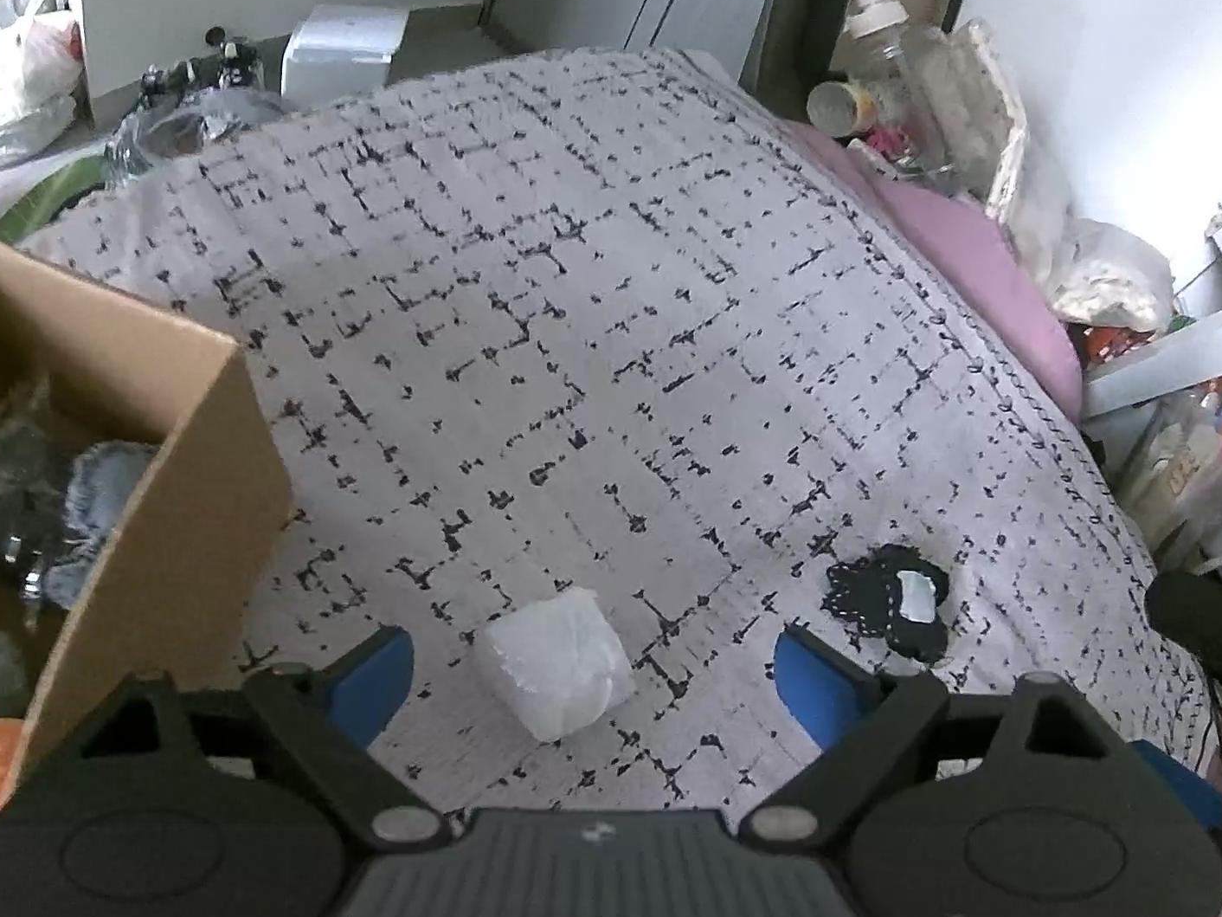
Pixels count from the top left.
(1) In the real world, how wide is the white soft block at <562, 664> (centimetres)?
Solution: Roughly 4 centimetres.
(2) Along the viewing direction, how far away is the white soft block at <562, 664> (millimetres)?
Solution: About 192 millimetres.
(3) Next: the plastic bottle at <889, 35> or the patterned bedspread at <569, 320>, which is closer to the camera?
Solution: The patterned bedspread is closer.
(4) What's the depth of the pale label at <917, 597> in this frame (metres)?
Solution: The camera is 0.25 metres from the pale label at <917, 597>.
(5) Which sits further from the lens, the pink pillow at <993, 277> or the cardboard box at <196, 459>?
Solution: The more distant is the pink pillow.
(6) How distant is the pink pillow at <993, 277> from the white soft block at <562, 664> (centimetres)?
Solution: About 48 centimetres apart.
